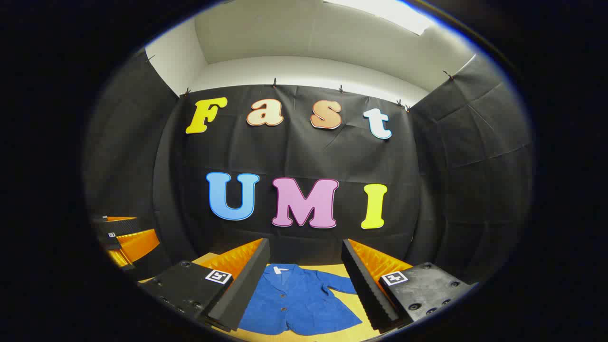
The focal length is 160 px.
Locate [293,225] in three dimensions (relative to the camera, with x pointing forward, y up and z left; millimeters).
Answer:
(807, -323, 64)

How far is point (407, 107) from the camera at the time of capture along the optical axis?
1.13 meters

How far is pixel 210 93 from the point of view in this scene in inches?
32.90

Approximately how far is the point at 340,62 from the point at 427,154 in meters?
1.73

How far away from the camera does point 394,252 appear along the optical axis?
0.81 metres

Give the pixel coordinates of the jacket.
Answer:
[299, 301]

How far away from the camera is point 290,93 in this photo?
0.95m

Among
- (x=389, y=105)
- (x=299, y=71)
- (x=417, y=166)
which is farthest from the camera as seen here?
(x=299, y=71)

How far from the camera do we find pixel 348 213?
82.8cm

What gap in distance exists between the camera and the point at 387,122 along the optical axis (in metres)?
0.99

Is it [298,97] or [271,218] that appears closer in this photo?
[271,218]

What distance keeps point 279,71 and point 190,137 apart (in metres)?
1.28

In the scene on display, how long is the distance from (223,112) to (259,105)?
0.26 m

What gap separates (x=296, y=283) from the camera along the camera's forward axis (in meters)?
0.57

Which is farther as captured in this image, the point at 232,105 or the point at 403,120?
the point at 403,120

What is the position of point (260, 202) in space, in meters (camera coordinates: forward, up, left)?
(0.808, -0.171, 0.248)

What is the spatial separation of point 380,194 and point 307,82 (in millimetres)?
1340

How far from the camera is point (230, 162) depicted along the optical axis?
2.679 feet
